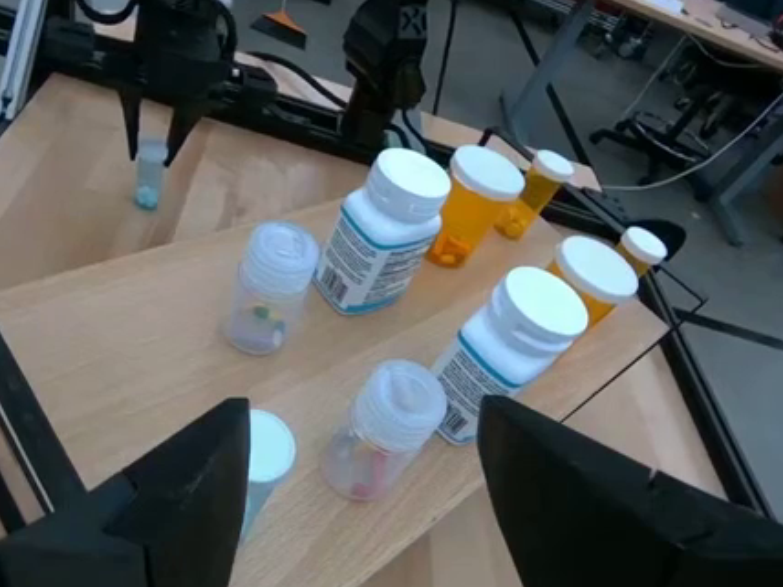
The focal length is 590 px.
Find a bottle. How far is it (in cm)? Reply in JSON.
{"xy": [150, 180], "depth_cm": 52.5}
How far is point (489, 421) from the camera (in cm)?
10.0
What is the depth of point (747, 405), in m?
2.04
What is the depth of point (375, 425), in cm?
21.9
